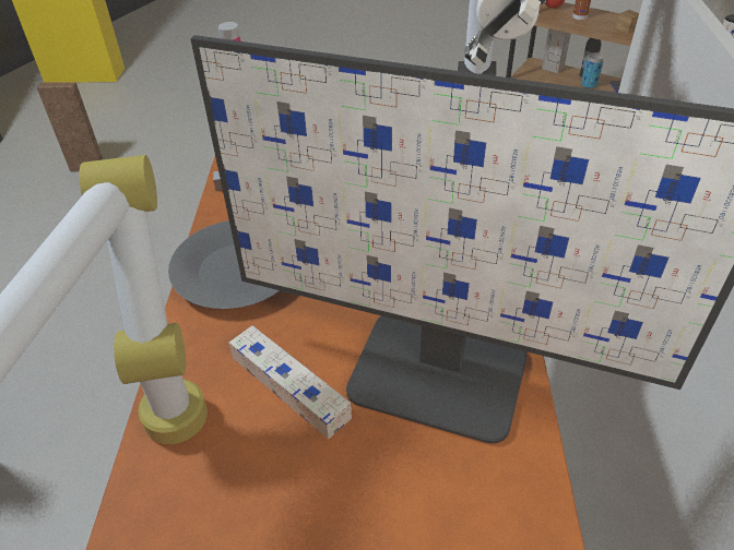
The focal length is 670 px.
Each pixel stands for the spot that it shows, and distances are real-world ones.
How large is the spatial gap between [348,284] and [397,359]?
0.147 m

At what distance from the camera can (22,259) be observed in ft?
8.178

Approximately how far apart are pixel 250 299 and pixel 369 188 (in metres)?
0.357

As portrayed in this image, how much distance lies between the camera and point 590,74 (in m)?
2.716

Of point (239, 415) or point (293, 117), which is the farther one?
point (239, 415)

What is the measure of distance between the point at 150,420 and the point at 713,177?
68.1 cm

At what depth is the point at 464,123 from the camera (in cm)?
64.0

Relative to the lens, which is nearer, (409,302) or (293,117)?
(293,117)

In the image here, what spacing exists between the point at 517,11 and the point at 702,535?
74.0 centimetres

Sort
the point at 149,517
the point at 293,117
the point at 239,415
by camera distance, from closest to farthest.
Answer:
the point at 293,117
the point at 149,517
the point at 239,415

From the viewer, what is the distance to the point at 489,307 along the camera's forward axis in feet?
2.603

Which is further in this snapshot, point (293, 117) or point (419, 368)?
point (419, 368)

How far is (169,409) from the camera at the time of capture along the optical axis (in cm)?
82.5

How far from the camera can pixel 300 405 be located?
855 mm

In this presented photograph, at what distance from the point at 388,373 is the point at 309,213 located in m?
0.260

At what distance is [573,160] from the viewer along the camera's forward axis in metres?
0.627

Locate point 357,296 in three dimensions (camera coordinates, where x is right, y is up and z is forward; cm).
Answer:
(-1.2, -2.8, 86.1)

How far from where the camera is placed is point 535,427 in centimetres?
85.9

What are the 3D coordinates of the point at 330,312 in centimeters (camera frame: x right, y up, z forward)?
(-5.6, -5.7, 100.9)

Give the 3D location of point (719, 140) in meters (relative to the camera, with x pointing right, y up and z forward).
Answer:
(0.296, 0.113, 0.569)

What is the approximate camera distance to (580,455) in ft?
4.915

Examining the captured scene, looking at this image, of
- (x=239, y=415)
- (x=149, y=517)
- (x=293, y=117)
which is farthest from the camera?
(x=239, y=415)

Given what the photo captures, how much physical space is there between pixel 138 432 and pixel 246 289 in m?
0.278
